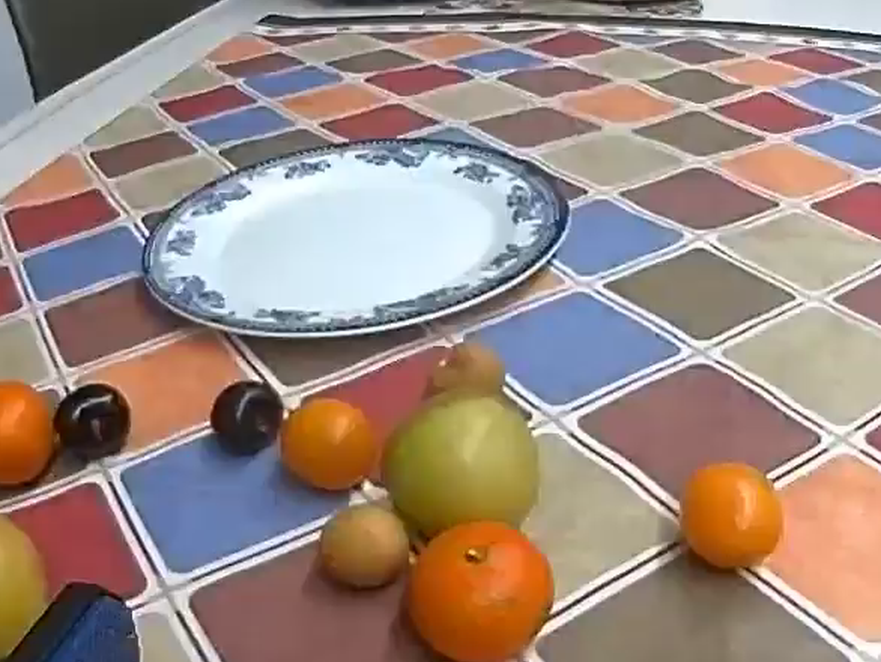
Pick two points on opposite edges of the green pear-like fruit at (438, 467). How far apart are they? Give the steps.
True size ≈ 4.6 cm
Edges: (384, 475), (538, 455)
Size in pixels = √((538 − 384)² + (475 − 455)²) = 155 px
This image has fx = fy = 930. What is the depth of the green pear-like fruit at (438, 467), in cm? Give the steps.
Depth = focal length × true size ÷ size in pixels = 930 × 4.6 ÷ 155 = 27.6 cm
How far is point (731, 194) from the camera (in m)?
0.52
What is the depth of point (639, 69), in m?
0.72
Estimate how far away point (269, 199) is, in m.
0.51
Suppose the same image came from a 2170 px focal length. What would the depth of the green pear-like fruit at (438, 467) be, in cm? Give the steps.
Depth = focal length × true size ÷ size in pixels = 2170 × 4.6 ÷ 155 = 64.4 cm
